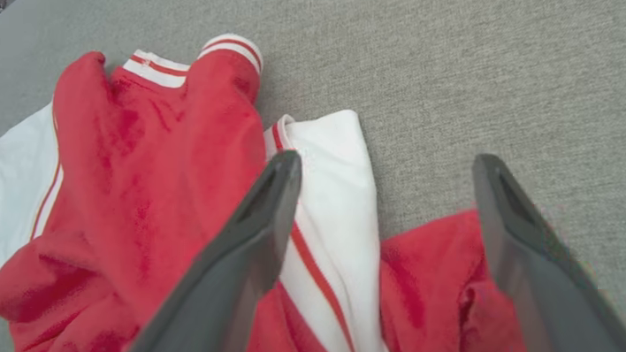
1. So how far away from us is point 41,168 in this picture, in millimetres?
314 millimetres
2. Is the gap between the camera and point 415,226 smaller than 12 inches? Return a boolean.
True
